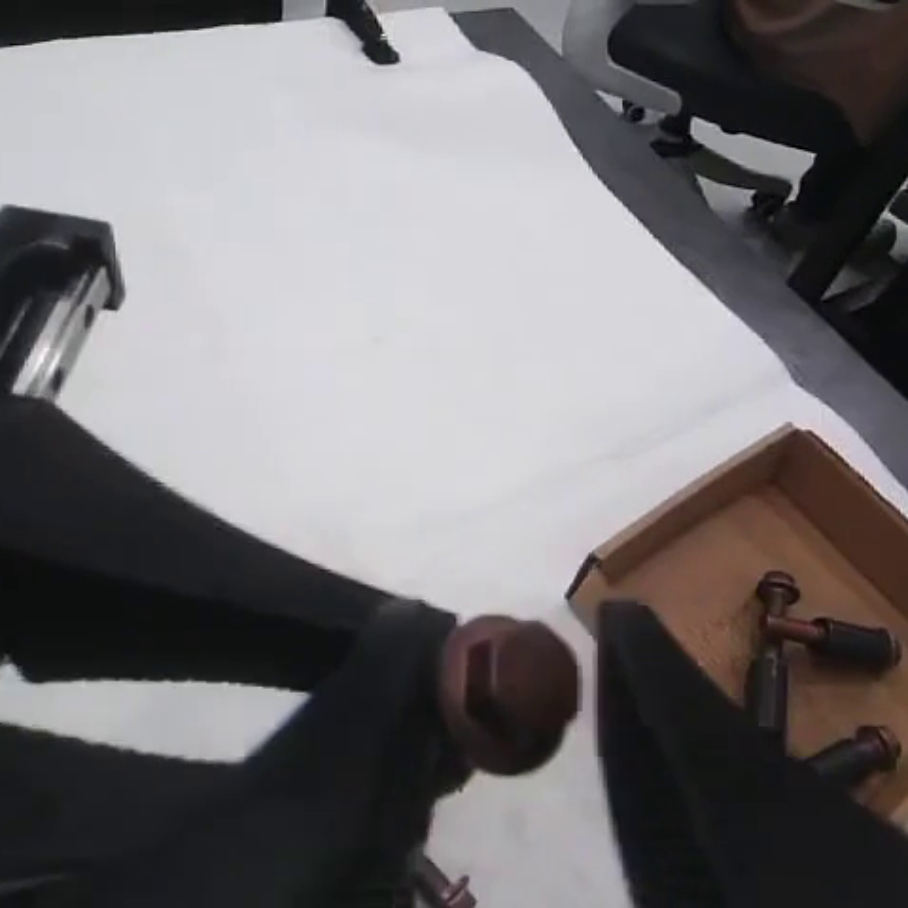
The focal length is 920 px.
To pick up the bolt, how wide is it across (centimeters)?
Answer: 1.8 cm
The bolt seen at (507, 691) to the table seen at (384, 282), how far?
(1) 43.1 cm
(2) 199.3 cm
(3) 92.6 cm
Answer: 1
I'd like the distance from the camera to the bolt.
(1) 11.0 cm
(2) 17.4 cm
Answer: 1
